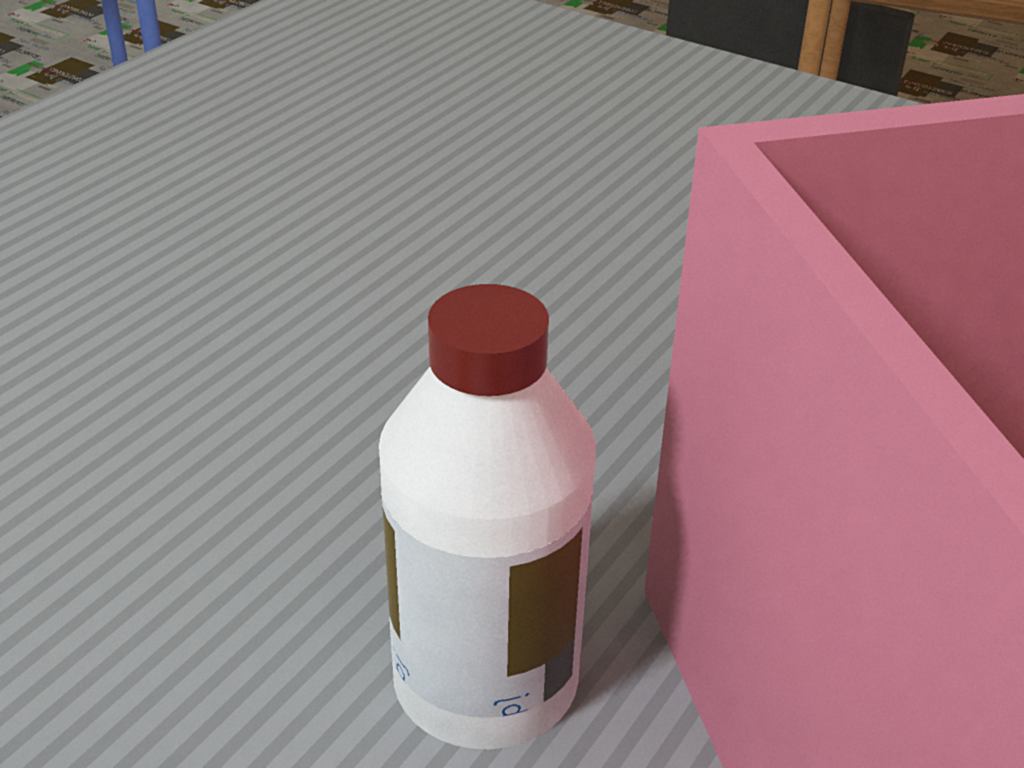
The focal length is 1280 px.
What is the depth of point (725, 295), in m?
0.320
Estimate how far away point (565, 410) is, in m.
0.330
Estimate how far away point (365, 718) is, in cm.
38.4
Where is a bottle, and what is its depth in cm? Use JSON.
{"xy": [486, 526], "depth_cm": 31.9}
